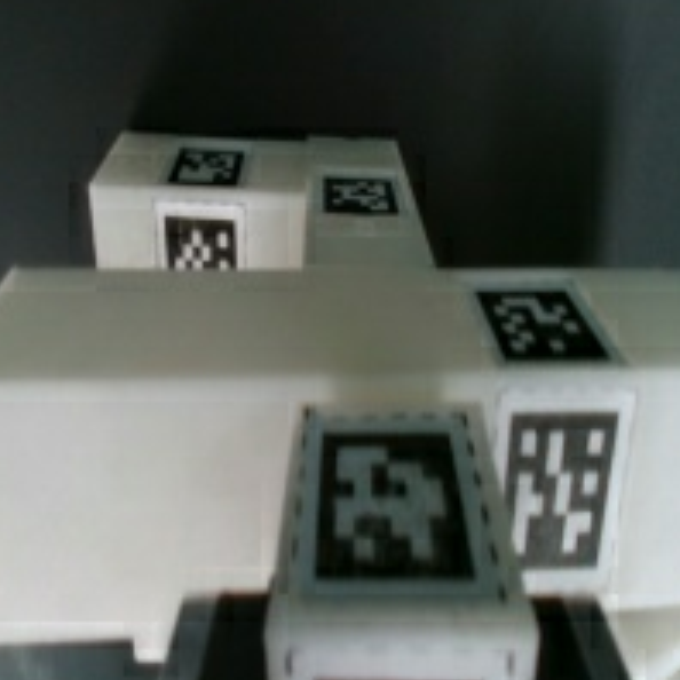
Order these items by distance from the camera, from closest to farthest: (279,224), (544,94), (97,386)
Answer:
(97,386) → (279,224) → (544,94)

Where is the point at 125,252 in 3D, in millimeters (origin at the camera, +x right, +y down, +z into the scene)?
(-63, -14, 160)

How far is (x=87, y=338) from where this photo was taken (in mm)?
100

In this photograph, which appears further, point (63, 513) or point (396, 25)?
point (396, 25)

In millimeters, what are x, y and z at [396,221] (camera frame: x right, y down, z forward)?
(14, -16, 130)

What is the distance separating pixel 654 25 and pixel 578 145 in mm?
32

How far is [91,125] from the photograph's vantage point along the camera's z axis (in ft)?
0.59

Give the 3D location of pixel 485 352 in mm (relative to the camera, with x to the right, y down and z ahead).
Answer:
(27, 1, 100)

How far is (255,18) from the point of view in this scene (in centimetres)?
17.5

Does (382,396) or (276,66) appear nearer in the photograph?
(382,396)

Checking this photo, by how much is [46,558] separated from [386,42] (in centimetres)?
13.0

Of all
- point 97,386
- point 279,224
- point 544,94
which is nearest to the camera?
point 97,386

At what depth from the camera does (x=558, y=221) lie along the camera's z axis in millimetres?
195

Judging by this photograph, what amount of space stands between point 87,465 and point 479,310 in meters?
0.07

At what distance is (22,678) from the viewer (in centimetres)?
23.2

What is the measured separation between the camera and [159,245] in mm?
160

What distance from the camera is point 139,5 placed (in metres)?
0.17

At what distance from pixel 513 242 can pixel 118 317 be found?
14.1 cm

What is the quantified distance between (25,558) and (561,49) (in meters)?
0.17

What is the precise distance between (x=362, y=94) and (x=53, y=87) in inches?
3.93

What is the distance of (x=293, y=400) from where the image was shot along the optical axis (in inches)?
3.73

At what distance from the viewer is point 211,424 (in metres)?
0.10

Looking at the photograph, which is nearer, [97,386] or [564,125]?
[97,386]
